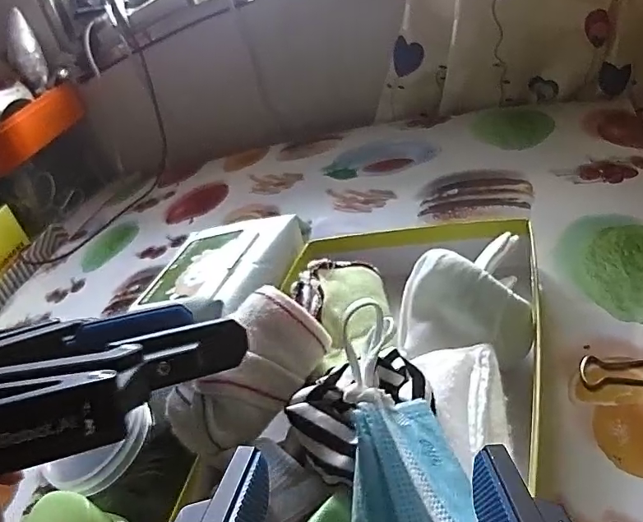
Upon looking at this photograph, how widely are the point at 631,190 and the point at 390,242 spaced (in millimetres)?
194

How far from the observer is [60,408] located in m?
0.12

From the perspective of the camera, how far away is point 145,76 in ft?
2.43

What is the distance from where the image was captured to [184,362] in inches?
6.53

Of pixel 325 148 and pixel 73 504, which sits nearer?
pixel 73 504

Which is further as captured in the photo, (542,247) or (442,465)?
(542,247)

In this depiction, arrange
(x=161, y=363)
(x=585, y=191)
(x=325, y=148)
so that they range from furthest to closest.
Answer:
(x=325, y=148), (x=585, y=191), (x=161, y=363)

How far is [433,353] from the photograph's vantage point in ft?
0.76

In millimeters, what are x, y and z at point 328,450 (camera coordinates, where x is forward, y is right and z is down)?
(171, 2, 67)

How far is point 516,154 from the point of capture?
432 millimetres

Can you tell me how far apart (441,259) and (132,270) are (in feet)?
1.22

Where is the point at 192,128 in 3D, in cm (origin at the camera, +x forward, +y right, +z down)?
(75.8, -20.2, -20.9)

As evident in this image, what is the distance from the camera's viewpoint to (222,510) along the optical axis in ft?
0.29

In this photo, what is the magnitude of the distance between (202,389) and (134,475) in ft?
0.24

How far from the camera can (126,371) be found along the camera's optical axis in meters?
0.14

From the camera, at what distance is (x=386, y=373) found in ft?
0.65

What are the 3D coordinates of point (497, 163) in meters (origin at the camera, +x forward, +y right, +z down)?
(0.429, 0.154, -0.090)

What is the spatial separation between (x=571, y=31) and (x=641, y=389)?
38.9 centimetres

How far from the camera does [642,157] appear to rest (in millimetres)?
366

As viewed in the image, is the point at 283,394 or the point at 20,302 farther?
the point at 20,302

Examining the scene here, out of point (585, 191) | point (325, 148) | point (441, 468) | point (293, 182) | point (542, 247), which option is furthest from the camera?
point (325, 148)

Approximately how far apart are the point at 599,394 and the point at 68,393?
22.4cm

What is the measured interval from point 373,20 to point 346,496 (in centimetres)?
56.2
